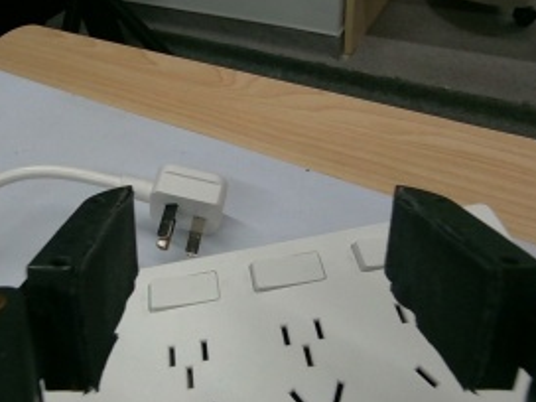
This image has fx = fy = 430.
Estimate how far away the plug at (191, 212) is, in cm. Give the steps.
Actual size ≈ 3.5 cm
Edge pixels: (151, 203), (222, 219)
Size in the image = √((222 − 151)² + (219 − 203)²) = 73 px
Depth = focal length × actual size / size in the image = 430 × 3.5 / 73 = 20.6 cm
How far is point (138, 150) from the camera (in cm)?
28.1
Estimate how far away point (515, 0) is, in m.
1.332
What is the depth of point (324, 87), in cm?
130.4
